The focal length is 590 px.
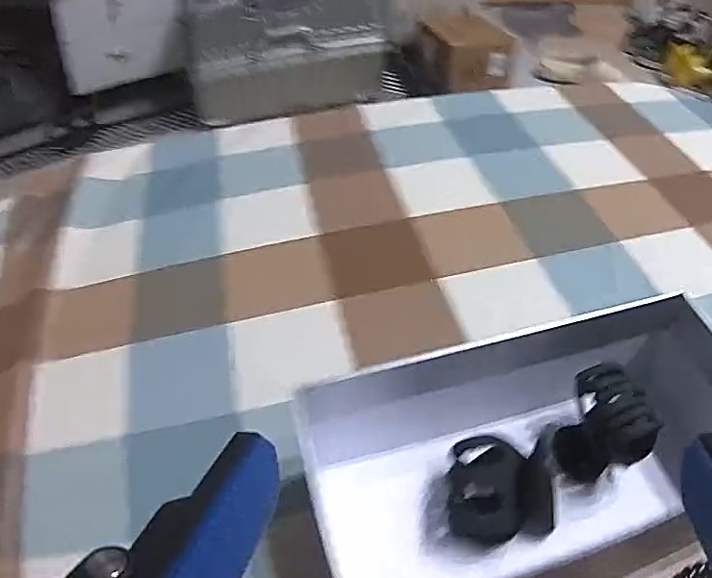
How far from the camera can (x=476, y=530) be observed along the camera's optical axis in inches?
8.52

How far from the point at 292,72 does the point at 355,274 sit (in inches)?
42.40

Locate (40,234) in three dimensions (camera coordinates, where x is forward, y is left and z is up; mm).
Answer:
(417, 250, 41)

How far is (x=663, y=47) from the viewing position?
4.981ft

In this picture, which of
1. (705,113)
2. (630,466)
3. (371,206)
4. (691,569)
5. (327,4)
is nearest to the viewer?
(691,569)

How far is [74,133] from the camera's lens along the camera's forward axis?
5.038 ft

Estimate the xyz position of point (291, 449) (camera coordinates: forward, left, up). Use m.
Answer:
(0.280, 0.033, -0.077)

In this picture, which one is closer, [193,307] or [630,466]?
[630,466]

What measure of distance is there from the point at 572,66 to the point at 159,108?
3.832 feet

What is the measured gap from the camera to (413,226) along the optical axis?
394 mm

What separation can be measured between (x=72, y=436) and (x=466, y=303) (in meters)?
0.238

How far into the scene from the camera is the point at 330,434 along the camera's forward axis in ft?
0.823

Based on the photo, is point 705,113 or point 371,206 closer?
point 371,206

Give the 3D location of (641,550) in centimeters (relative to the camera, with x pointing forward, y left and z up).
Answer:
(18.8, -10.3, -10.0)

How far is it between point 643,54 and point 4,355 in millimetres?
1817

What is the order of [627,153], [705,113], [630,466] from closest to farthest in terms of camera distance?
[630,466] < [627,153] < [705,113]

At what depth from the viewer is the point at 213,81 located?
1.289 meters

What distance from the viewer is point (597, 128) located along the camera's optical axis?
482 mm

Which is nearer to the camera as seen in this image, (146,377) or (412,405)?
(412,405)

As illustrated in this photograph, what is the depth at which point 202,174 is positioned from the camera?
1.515 feet

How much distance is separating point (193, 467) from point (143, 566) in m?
0.210

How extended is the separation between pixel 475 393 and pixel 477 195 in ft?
0.655

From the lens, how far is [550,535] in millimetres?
232
